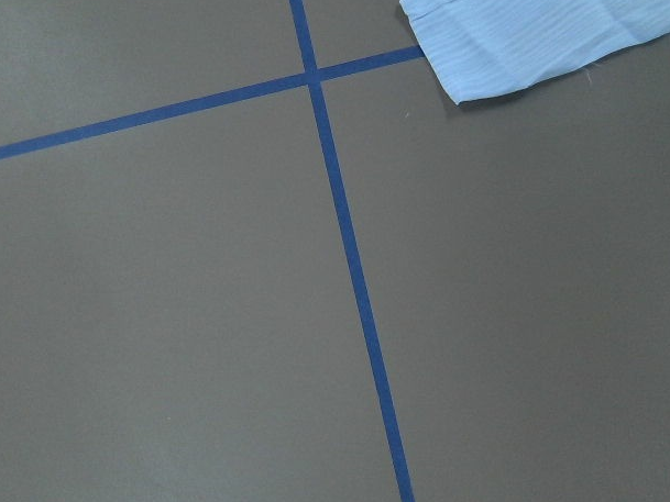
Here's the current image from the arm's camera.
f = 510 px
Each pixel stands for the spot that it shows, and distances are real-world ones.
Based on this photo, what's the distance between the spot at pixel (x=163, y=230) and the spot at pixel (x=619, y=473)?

37.3 cm

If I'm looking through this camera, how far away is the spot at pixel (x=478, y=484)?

36.1 cm

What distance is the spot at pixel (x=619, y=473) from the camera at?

35.8 cm

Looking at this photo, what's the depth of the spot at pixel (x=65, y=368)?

38.6 cm

